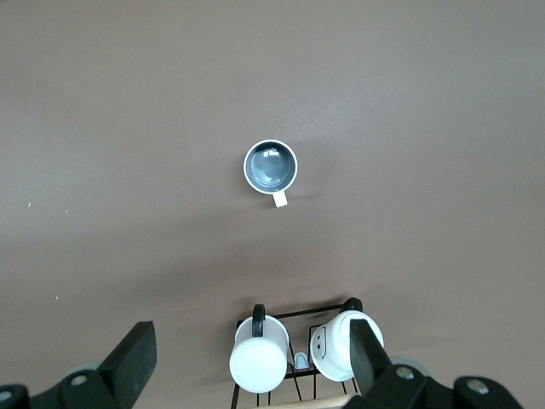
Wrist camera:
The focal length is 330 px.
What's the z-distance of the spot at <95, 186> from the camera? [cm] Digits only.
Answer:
60.3
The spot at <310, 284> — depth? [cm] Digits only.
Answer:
63.0
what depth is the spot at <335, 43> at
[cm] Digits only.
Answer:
56.1
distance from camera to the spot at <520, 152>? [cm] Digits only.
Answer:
58.7
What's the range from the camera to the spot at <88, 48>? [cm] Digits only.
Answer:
56.5
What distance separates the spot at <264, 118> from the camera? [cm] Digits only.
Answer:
58.2
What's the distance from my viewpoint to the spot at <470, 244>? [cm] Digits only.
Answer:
61.5
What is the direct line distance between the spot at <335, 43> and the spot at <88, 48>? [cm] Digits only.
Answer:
42.6
